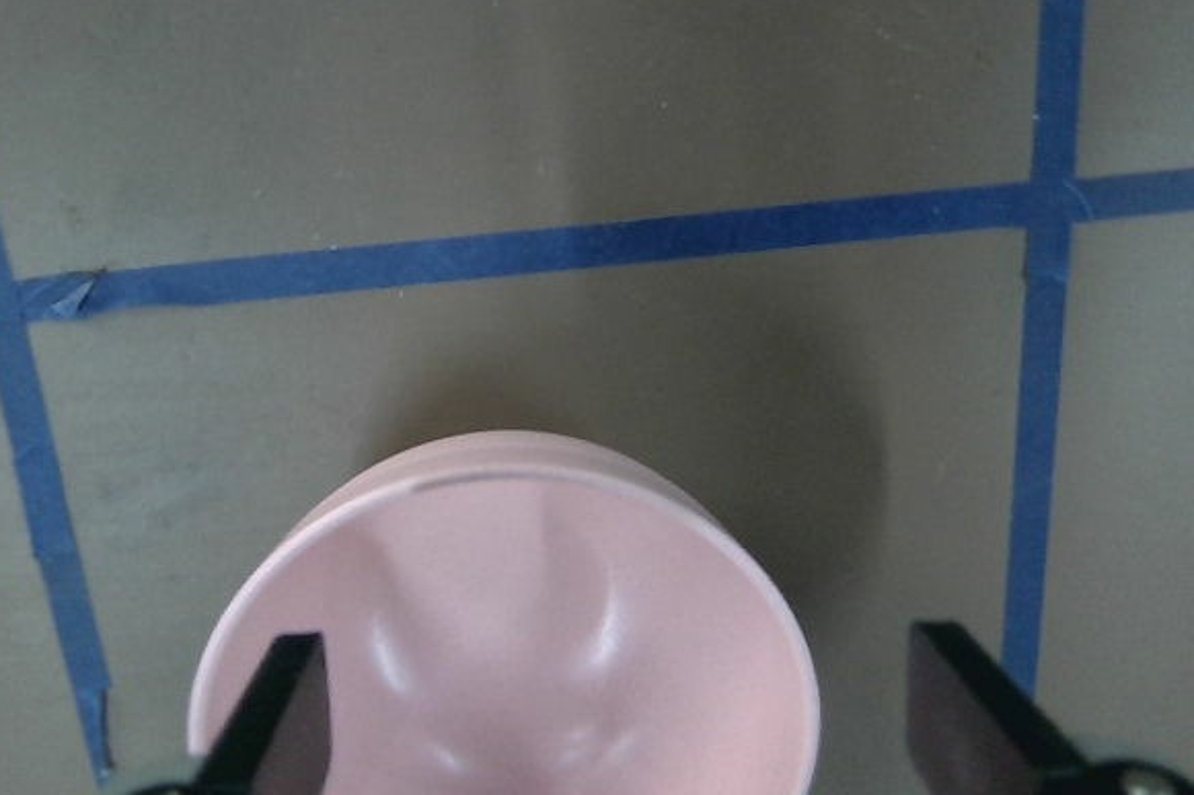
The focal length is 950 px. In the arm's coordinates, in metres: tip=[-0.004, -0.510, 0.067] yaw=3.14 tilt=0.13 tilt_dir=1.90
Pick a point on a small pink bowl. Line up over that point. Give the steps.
Small pink bowl: at (543, 621)
Where the gripper would land: (584, 507)
Gap right in the image ≈ -0.010 m
Gap up in the image ≈ -0.033 m
Image right, in the arm's axes = (cos(yaw), sin(yaw)) = (cos(3.14), sin(3.14)) = (-1.000, 0.002)
Image up, in the arm's axes = (-sin(yaw), cos(yaw)) = (-0.002, -1.000)
Move = gap right × image right + gap up × image up = -0.010 × (-1.000, 0.002) + (-0.033) × (-0.002, -1.000) = (0.010, 0.033) m
New position = tip + move = (-0.004, -0.510) + (0.010, 0.033) = (0.006, -0.477) m
Length of the move = √(0.010² + 0.033²) = 0.034 m
Lined up already (within 0.02 m)? 0.034 ≥ 0.02, so no
